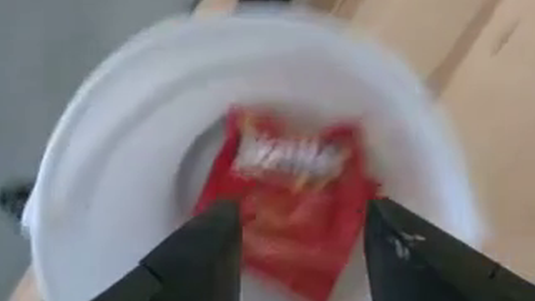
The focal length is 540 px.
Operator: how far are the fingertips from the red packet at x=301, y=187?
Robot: roughly 5.3 in
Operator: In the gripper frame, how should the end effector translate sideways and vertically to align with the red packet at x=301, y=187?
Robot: right by 0.3 in, down by 2.0 in
